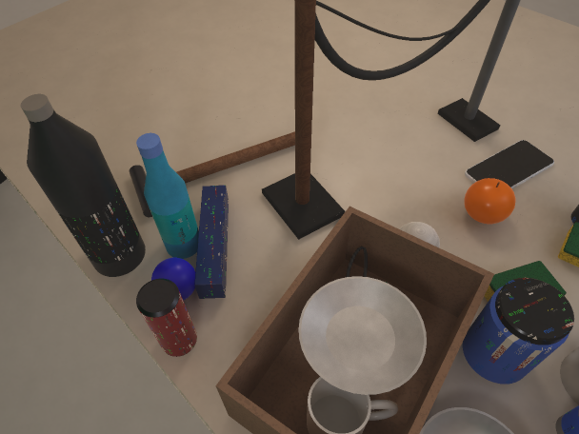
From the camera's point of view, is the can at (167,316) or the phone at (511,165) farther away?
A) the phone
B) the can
A
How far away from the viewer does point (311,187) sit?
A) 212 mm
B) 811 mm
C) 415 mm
B
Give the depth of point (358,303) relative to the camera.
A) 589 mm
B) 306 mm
A
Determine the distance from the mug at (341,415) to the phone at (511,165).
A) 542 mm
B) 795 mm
A
